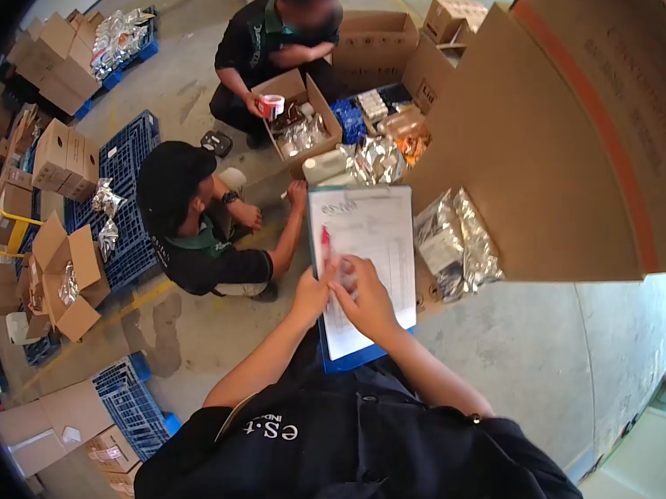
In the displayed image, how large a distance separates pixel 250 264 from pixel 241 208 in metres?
0.194

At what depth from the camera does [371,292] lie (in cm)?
39.8

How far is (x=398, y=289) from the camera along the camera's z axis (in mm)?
531

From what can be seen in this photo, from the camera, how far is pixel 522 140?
455 millimetres

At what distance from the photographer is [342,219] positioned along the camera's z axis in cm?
45.4

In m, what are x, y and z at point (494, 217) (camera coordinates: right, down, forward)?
(0.391, -0.079, 0.574)

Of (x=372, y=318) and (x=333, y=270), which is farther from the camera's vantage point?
(x=333, y=270)

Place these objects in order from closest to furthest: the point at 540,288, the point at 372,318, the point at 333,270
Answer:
the point at 372,318
the point at 333,270
the point at 540,288

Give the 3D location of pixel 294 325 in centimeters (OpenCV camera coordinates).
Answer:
(-6.0, 11.5, 39.8)

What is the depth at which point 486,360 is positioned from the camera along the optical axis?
1.353m

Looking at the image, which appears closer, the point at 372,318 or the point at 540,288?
the point at 372,318

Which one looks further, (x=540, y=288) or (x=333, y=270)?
(x=540, y=288)

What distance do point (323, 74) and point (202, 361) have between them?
5.744 ft

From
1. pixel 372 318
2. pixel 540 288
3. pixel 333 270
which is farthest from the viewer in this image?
pixel 540 288

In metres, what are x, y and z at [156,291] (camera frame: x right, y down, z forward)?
(-1.096, 0.251, 1.399)

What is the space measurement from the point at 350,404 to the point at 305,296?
0.210 metres

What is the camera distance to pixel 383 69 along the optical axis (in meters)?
1.282

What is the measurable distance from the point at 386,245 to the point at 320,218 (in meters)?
0.146

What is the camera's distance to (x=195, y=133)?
1.453 m

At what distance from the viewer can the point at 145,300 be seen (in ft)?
4.563

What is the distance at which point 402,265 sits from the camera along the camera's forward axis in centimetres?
52.7

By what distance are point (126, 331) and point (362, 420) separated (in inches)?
72.47

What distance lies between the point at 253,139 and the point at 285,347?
1.345 metres
